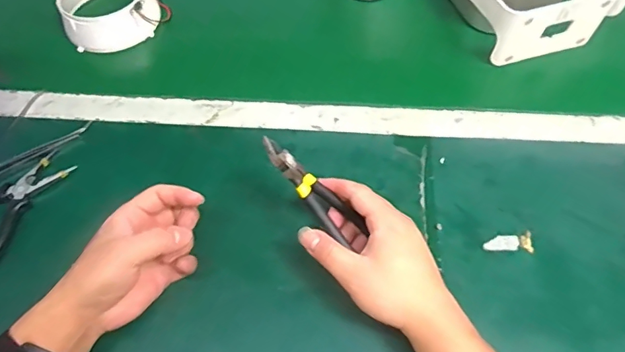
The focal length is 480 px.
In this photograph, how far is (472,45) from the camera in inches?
25.56

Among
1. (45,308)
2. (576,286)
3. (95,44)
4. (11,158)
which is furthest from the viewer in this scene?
(95,44)

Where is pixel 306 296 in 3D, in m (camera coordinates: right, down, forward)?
(-0.005, 0.112, 0.449)

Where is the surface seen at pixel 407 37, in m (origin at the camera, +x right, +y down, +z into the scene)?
(0.148, -0.217, 0.740)

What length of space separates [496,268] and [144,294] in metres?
0.327

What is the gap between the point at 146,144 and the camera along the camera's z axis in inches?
21.22

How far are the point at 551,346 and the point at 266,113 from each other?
1.216 feet

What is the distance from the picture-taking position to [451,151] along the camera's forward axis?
0.532 m

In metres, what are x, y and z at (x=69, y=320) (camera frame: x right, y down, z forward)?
(-0.188, 0.111, 0.368)

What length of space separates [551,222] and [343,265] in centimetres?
24.2

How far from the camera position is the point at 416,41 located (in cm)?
73.5

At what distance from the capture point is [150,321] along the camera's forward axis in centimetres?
42.9

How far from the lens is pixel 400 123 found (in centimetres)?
55.1

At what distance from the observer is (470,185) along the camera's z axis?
51.1 cm

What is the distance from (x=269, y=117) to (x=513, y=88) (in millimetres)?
359

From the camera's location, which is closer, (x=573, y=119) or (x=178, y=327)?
(x=178, y=327)

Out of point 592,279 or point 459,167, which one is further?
point 459,167

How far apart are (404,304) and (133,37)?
0.500m

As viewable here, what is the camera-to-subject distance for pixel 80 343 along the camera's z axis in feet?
1.253

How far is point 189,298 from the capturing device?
44.4 centimetres

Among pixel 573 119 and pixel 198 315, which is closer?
pixel 198 315

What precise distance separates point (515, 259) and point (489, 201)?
66 millimetres

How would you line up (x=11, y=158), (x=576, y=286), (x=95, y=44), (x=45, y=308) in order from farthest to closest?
(x=95, y=44) > (x=11, y=158) > (x=576, y=286) > (x=45, y=308)
